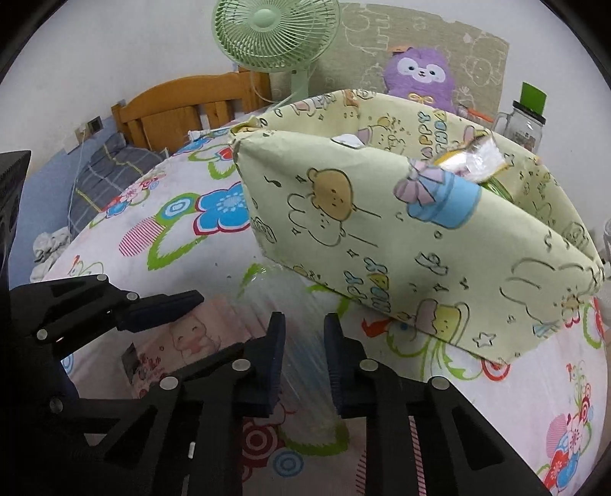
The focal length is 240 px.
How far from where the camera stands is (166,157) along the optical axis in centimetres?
76.8

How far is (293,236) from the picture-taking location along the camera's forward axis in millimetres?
120

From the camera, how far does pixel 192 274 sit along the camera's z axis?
0.166 metres

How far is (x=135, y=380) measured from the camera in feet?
0.359

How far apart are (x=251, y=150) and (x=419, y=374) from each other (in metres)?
0.145

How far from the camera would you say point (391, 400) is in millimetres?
60

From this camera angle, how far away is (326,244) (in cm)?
11.2

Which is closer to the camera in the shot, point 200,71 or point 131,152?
point 200,71

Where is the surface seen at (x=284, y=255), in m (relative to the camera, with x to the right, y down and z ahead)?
(-0.012, -0.004, 0.139)

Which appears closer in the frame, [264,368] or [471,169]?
[264,368]

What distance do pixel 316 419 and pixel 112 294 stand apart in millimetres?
131

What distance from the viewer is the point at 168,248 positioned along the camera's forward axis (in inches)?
7.28

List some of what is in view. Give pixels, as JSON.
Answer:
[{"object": "clear plastic pack", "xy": [290, 305]}]

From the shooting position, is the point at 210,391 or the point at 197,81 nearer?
the point at 210,391

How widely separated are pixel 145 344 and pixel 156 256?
8.5 cm

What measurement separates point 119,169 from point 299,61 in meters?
0.794

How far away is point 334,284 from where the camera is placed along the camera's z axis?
134 millimetres

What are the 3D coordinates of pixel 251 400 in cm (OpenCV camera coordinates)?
(-1.7, 4.4, 6.4)
